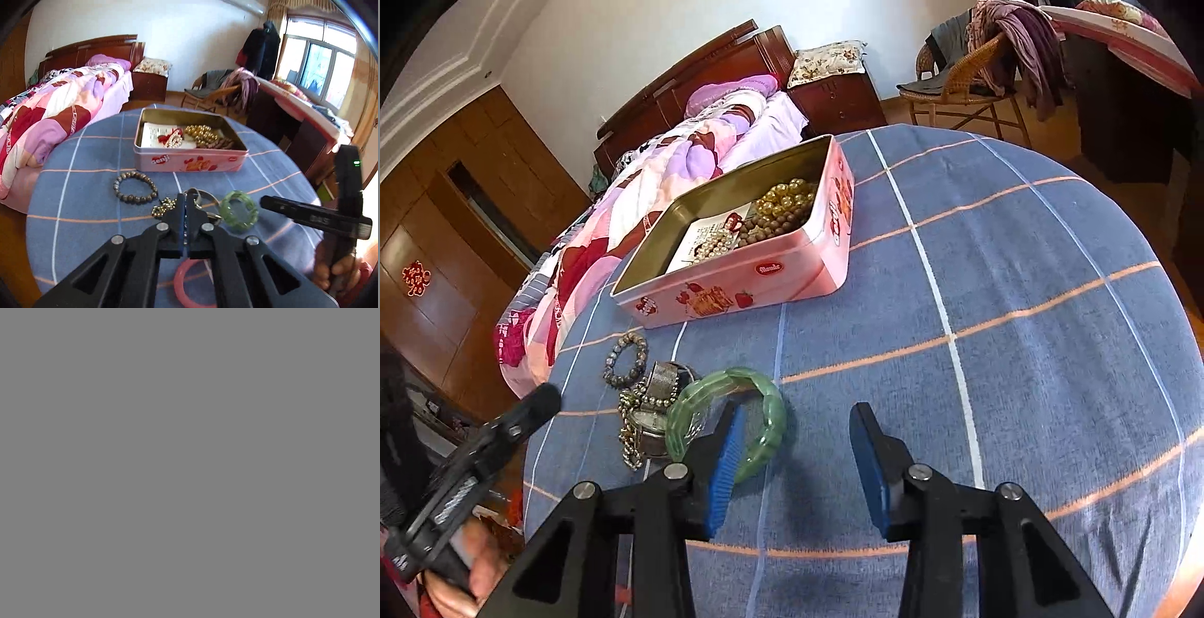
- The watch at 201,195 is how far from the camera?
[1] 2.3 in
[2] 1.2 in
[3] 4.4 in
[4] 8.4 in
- 4
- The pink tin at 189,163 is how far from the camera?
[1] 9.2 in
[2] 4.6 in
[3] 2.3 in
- 1
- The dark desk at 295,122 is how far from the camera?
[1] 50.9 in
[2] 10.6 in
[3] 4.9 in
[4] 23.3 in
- 1
